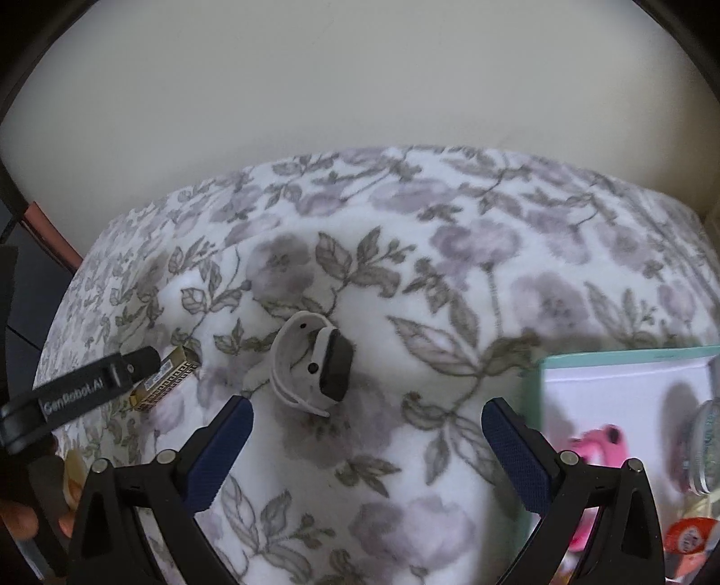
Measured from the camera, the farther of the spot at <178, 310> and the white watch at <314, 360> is the spot at <178, 310>.
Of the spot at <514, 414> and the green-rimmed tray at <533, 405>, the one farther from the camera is the green-rimmed tray at <533, 405>.
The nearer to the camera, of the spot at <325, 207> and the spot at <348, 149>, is the spot at <325, 207>.
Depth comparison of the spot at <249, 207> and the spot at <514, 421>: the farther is the spot at <249, 207>.
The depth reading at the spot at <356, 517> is 12.3 cm.
